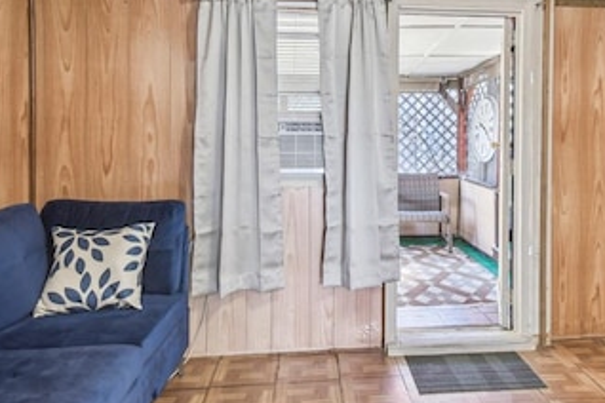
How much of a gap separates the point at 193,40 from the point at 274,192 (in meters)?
0.95

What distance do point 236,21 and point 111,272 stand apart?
54.6 inches

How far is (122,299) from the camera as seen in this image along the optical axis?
2.53 meters

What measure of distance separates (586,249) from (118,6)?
3013mm

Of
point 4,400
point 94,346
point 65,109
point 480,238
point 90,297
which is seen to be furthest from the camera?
point 480,238

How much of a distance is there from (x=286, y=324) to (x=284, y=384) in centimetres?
41

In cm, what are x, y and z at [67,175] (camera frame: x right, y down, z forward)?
(-123, -16, 303)

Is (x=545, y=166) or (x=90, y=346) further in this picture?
(x=545, y=166)

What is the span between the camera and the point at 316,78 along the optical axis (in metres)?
3.02

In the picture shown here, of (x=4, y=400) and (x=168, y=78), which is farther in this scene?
(x=168, y=78)

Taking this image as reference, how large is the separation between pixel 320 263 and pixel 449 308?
1226 millimetres

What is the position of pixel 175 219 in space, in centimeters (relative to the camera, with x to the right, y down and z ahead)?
(-59, 7, 271)

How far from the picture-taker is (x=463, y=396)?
2.56m

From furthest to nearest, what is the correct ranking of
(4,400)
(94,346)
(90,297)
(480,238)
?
(480,238) → (90,297) → (94,346) → (4,400)

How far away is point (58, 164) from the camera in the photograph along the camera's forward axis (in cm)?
302

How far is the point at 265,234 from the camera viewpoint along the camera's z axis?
296cm

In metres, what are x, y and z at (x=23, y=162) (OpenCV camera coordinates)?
(-1.41, -0.23, 2.96)

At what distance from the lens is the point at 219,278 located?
2.97 metres

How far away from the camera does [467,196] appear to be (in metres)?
5.76

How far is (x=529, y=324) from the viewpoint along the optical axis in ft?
9.91

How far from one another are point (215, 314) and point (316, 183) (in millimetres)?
915

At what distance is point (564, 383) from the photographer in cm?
259
